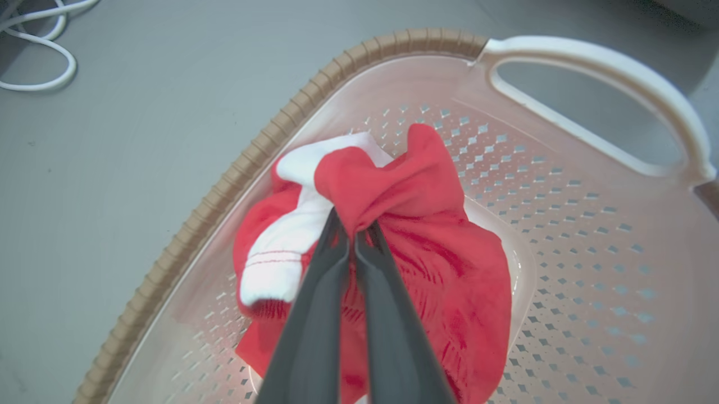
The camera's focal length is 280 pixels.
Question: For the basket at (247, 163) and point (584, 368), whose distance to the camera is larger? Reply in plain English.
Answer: Point (584, 368) lies farther out.

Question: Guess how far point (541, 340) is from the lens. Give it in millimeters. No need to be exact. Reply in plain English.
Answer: It's roughly 189 mm from the lens.

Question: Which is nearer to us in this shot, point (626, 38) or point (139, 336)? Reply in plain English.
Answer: Point (139, 336).

